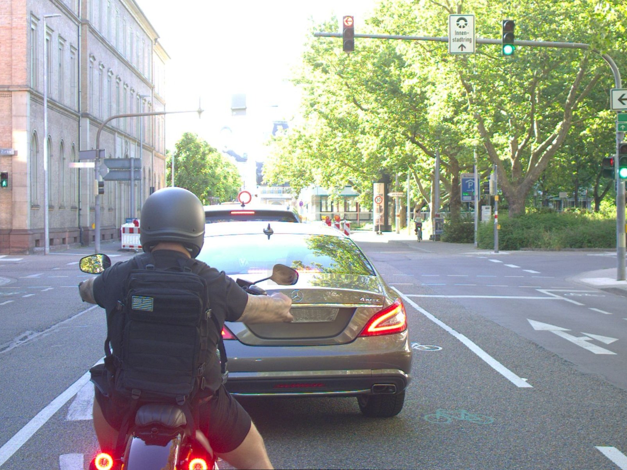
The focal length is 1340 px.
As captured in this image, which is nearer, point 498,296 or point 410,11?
point 498,296

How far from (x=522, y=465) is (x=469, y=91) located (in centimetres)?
4839

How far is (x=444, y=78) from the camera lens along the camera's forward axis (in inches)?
2306

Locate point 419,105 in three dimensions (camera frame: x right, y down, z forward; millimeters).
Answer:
(5540, -6714, 70020)

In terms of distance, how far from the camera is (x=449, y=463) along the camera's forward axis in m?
8.32

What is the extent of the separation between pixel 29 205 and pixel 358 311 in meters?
40.8

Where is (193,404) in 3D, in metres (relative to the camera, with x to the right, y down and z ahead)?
(-0.43, 0.61, 4.87)

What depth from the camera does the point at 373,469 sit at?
8.09m

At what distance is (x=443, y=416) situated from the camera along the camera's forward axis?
10.2 m

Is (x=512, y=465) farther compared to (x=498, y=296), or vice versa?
(x=498, y=296)

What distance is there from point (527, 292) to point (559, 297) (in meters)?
1.41

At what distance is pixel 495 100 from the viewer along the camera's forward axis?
58596 mm

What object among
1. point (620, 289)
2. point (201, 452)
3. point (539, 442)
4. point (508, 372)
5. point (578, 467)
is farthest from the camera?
point (620, 289)

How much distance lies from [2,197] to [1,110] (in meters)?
3.10

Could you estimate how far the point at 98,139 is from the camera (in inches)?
2384

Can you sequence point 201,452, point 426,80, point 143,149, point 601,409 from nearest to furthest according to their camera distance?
1. point 201,452
2. point 601,409
3. point 426,80
4. point 143,149

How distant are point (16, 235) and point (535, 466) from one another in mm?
41697

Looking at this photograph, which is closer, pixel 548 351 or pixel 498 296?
pixel 548 351

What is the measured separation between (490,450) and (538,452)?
1.00 ft

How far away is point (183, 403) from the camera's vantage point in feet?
15.9

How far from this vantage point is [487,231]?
61116 millimetres

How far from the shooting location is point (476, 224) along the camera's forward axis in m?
71.4

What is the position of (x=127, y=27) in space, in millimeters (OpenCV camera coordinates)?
(-9862, -10974, 71214)
